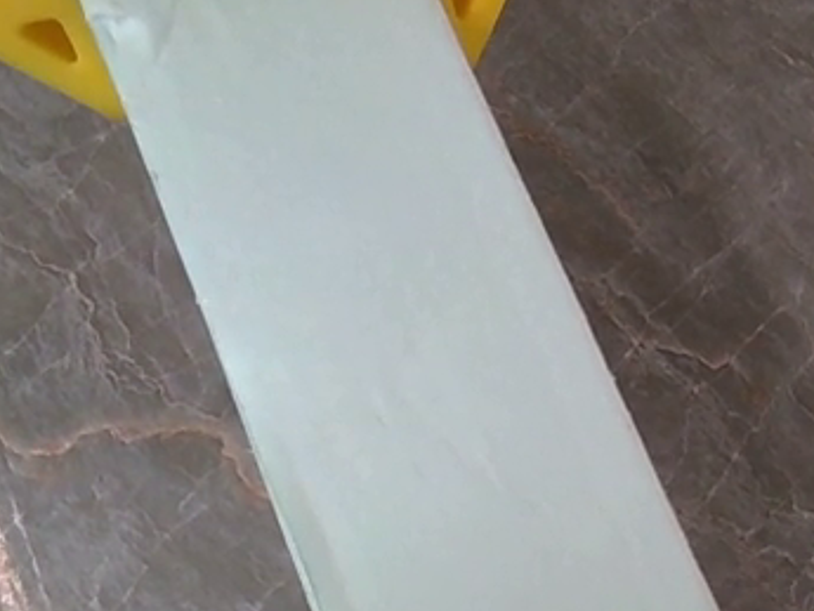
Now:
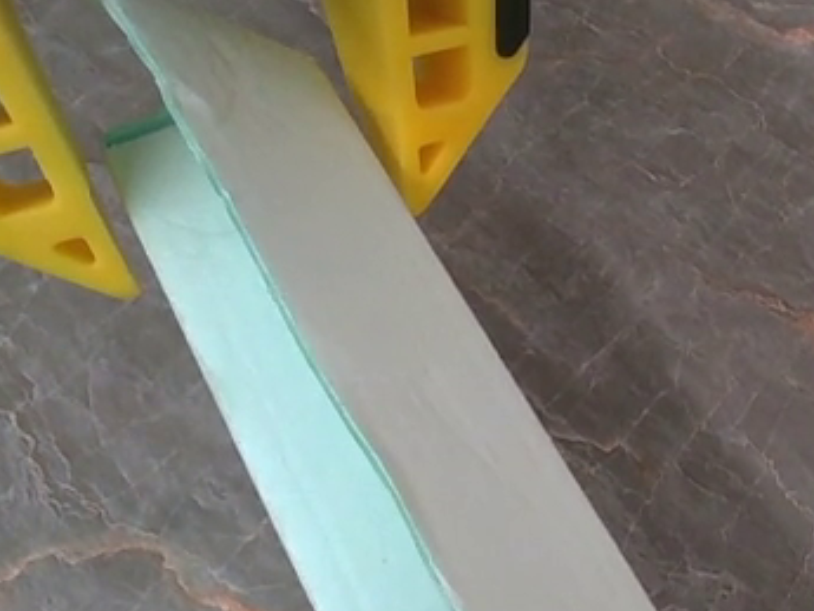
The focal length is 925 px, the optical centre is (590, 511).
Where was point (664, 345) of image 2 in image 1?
[787, 254]
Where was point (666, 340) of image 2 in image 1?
[791, 249]
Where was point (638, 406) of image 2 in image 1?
[752, 321]
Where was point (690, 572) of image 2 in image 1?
[795, 511]
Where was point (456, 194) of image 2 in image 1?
[567, 65]
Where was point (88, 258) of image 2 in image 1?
moved
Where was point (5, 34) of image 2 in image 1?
out of view
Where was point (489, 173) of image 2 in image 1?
[607, 43]
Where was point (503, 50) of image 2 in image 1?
moved
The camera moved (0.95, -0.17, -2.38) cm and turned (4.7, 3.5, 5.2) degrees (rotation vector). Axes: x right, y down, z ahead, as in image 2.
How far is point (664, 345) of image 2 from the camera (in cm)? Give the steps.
Match in image 1: (787, 254)
Lens distortion: small
Corrected for the turn = (787, 254) rotated by (-4.7, -3.5, -5.2) degrees = (706, 323)
Disparity in x = 706 - 664 = 42 px
Pixels from centre = 706 - 590 = 116 px
Depth = (focal length * move right - pixels from centre * move ahead) / disparity = (925 * 0.95 - 116 * (-2.38)) / 42 = (878.75 - (-276.08)) / 42 = 1154.83 / 42 = 27.5 cm
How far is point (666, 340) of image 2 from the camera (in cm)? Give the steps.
Match in image 1: (791, 249)
Lens distortion: small
Corrected for the turn = (791, 249) rotated by (-4.7, -3.5, -5.2) degrees = (709, 318)
Disparity in x = 709 - 666 = 43 px
Pixels from centre = 709 - 590 = 119 px
Depth = (focal length * move right - pixels from centre * move ahead) / disparity = (925 * 0.95 - 119 * (-2.38)) / 43 = (878.75 - (-283.22)) / 43 = 1161.97 / 43 = 27.0 cm
